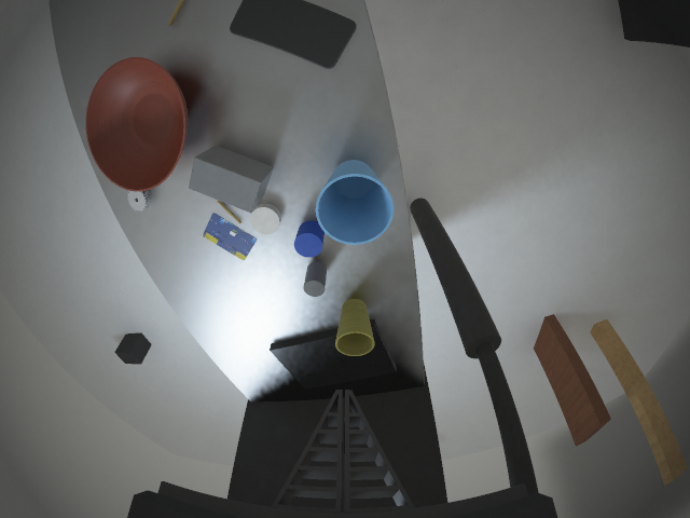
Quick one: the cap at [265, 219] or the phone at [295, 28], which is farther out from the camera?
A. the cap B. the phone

A.

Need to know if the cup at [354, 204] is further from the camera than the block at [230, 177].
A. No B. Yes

B.

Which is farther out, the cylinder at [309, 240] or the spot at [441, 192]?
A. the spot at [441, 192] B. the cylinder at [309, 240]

A.

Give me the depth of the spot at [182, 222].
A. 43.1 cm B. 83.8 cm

A.

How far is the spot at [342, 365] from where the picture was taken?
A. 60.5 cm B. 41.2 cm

A.

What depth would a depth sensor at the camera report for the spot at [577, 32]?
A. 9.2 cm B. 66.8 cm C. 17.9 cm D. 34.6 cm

B.

